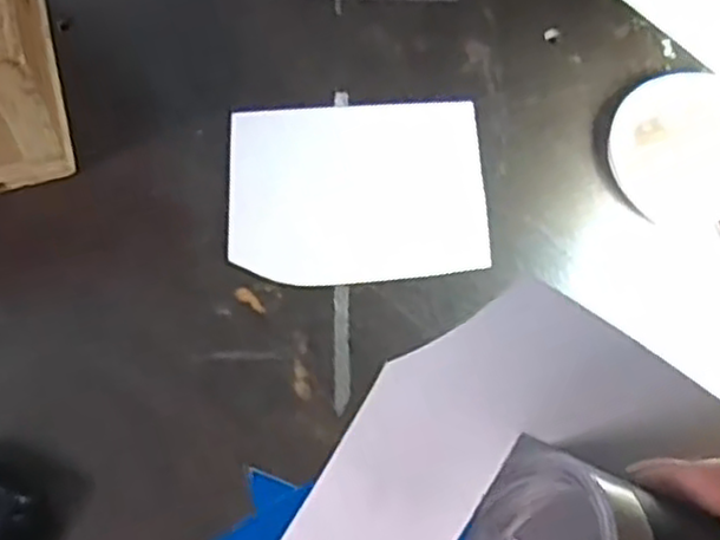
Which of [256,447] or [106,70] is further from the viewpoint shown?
[106,70]

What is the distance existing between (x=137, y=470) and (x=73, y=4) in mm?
249

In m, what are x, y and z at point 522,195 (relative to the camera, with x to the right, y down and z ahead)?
(0.075, -0.034, 0.386)

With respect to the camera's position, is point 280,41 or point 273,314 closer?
point 273,314

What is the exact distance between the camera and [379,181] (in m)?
0.386

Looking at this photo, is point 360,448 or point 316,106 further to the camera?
point 316,106

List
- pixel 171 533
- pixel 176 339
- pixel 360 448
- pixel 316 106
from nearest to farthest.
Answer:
pixel 360 448, pixel 171 533, pixel 176 339, pixel 316 106

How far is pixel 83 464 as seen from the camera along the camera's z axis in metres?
0.317

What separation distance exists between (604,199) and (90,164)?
240mm

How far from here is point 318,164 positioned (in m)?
0.389

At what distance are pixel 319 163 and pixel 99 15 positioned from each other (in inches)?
5.72

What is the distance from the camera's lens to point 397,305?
1.178 feet

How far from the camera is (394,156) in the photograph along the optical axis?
0.393 meters

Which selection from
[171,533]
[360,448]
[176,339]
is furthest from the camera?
[176,339]

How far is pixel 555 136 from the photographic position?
15.89 inches

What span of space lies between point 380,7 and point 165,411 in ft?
0.774

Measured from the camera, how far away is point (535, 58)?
0.426 metres

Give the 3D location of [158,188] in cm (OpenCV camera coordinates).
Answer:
(-9.2, -3.7, 38.0)

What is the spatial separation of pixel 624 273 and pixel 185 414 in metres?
0.200

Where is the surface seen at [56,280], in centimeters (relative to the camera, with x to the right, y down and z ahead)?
(-12.9, 0.4, 35.3)

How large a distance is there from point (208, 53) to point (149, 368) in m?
0.168

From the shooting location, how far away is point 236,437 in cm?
32.9

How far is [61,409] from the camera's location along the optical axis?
1.074 feet
